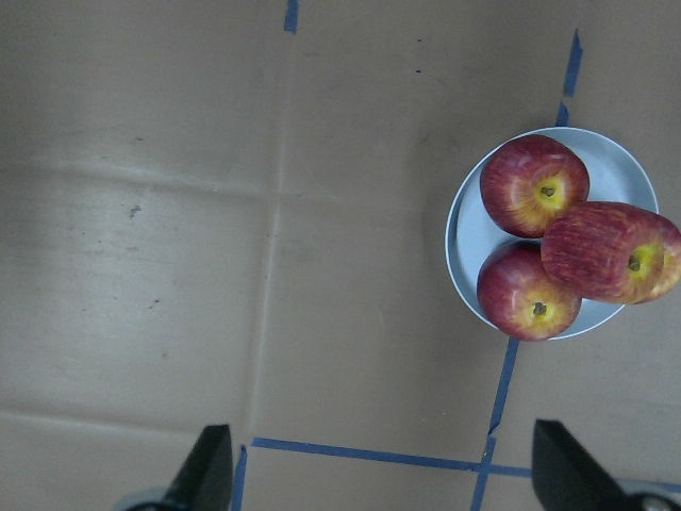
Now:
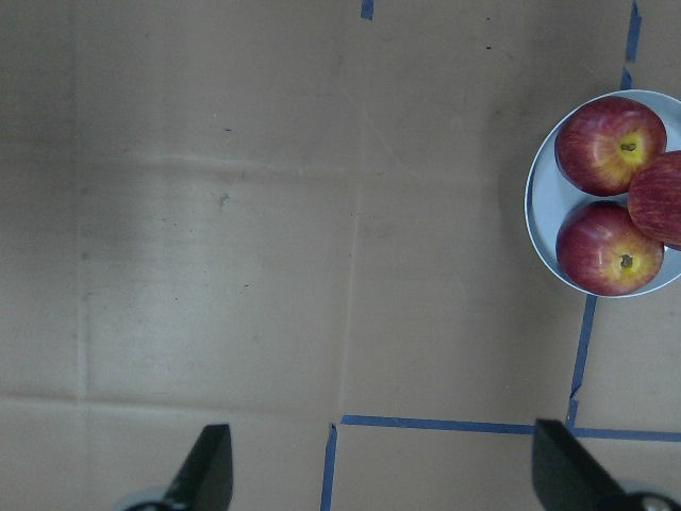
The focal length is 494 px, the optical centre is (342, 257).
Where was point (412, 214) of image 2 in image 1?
[331, 239]
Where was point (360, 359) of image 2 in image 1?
[272, 382]
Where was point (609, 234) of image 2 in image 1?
[523, 280]
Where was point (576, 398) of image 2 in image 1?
[494, 436]
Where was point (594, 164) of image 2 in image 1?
[510, 206]
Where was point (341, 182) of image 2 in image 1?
[258, 202]
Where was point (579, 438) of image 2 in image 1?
[495, 475]
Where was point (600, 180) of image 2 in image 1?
[517, 223]
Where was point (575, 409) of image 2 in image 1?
[492, 446]
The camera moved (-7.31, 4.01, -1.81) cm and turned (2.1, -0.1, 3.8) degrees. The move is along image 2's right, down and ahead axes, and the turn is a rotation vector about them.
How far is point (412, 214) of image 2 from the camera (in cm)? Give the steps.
In image 1: (331, 239)
Lens distortion: small
Corrected for the turn = (331, 239) rotated by (-2.1, 0.1, -3.8) degrees = (331, 258)
Disparity in x = 331 - 412 = -81 px
Pixels from centre = 331 - 342 = -11 px
Depth = (focal length · move right - pixels from centre · move ahead) / disparity = (494 · (-7.31) - (-11) · (-1.81)) / (-81) = (-3611.14 - 19.91) / (-81) = -3631.05 / (-81) = 44.8 cm
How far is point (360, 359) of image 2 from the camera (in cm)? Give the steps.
In image 1: (272, 382)
Lens distortion: small
Corrected for the turn = (272, 382) rotated by (-2.1, 0.1, -3.8) degrees = (281, 406)
Disparity in x = 281 - 360 = -79 px
Pixels from centre = 281 - 342 = -61 px
Depth = (focal length · move right - pixels from centre · move ahead) / disparity = (494 · (-7.31) - (-61) · (-1.81)) / (-79) = (-3611.14 - 110.41) / (-79) = -3721.55 / (-79) = 47.1 cm
